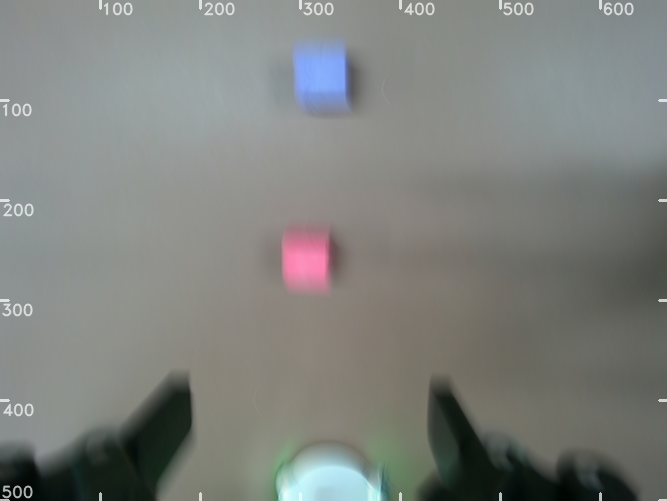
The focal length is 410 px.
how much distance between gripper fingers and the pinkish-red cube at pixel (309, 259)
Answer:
38.7 centimetres
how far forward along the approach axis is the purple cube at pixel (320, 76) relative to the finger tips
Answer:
33.6 centimetres
